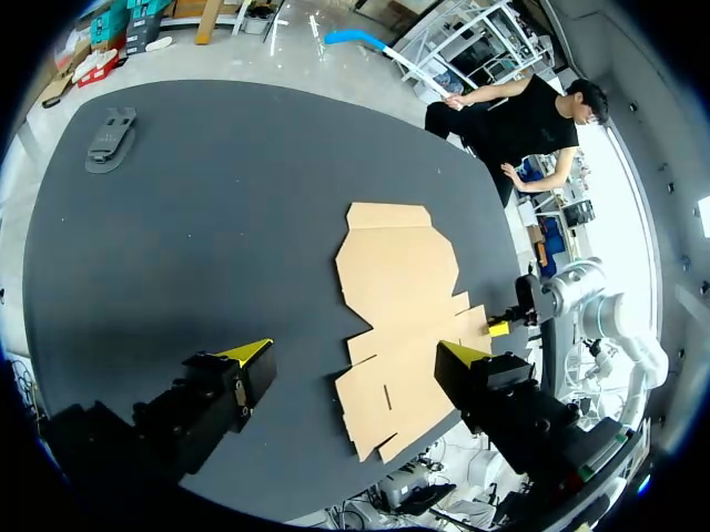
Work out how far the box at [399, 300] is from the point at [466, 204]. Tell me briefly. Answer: About 354 millimetres, straight-line.
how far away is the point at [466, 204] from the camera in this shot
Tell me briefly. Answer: Roughly 537 millimetres from the viewpoint.
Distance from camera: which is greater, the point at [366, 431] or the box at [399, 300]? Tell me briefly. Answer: The box at [399, 300], it's more distant.
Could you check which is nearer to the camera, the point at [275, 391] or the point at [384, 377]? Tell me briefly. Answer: The closer one is the point at [275, 391].
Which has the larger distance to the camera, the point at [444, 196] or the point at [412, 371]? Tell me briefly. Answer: The point at [444, 196] is further.
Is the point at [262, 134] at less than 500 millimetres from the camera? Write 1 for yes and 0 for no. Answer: 1
